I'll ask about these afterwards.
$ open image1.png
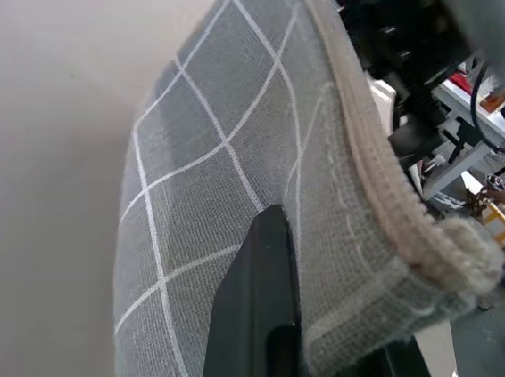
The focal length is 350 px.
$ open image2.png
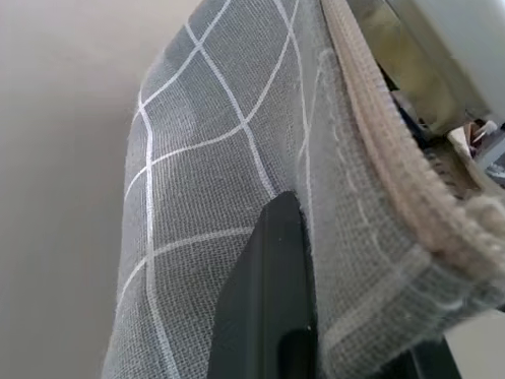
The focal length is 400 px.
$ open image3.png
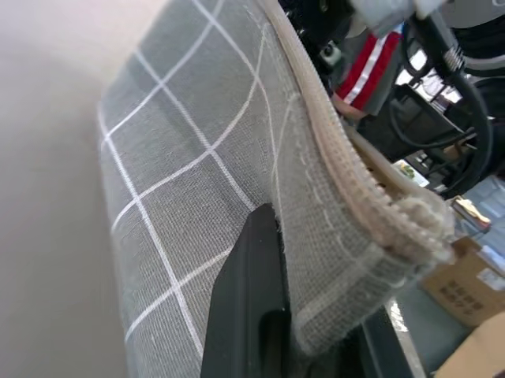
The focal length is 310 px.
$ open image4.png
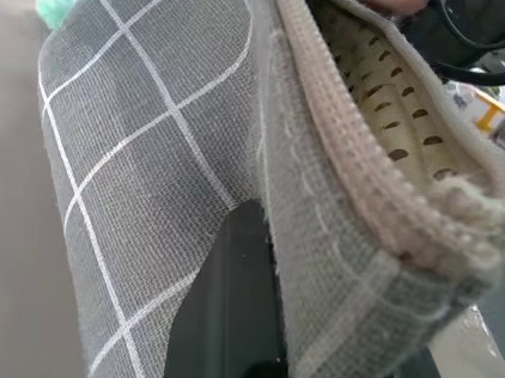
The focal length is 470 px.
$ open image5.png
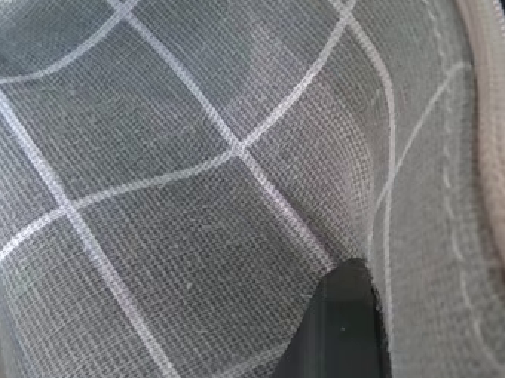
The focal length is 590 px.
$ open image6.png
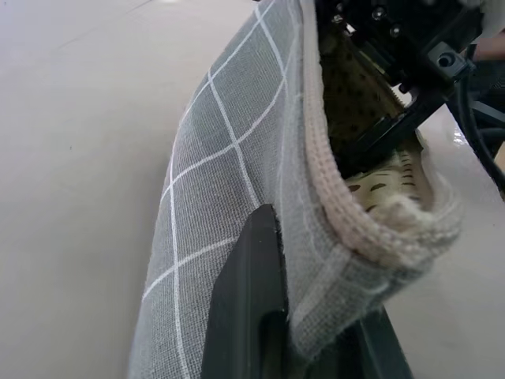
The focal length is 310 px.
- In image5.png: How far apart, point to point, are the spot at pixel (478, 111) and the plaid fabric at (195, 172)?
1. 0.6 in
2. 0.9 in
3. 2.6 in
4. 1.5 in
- 3. 2.6 in
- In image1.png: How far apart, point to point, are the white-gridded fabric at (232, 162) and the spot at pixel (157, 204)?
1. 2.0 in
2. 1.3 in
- 2. 1.3 in
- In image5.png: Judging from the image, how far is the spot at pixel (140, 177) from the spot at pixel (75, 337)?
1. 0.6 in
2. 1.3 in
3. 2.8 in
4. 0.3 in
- 2. 1.3 in
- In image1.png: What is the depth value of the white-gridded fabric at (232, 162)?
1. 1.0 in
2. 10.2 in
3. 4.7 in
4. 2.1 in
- 3. 4.7 in
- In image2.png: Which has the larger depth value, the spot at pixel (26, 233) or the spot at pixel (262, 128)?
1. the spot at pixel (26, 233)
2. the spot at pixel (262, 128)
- 1. the spot at pixel (26, 233)
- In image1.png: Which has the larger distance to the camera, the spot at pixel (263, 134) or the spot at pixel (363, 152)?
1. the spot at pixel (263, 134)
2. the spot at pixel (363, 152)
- 1. the spot at pixel (263, 134)
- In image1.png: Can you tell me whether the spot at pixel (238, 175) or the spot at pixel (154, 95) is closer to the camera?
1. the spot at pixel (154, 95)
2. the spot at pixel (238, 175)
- 2. the spot at pixel (238, 175)
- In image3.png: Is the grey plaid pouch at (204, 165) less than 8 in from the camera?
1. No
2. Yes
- 2. Yes
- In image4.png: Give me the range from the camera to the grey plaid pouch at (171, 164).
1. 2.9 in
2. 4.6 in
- 2. 4.6 in
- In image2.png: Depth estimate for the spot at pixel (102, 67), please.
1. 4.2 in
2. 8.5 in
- 2. 8.5 in
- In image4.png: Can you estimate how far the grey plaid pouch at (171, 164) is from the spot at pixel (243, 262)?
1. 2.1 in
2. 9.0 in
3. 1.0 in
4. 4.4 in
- 1. 2.1 in
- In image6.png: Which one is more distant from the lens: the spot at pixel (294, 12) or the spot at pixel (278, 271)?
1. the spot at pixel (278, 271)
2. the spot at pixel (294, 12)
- 2. the spot at pixel (294, 12)
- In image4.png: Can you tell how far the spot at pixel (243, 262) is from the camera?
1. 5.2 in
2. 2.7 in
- 2. 2.7 in
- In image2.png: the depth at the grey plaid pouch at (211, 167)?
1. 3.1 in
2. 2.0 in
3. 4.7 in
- 3. 4.7 in
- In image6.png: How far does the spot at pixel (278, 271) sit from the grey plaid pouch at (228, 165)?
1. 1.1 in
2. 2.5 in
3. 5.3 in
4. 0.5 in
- 2. 2.5 in
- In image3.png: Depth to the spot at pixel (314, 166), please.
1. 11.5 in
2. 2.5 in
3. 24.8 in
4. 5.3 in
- 2. 2.5 in
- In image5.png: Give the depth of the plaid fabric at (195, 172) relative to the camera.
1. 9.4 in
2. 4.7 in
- 2. 4.7 in
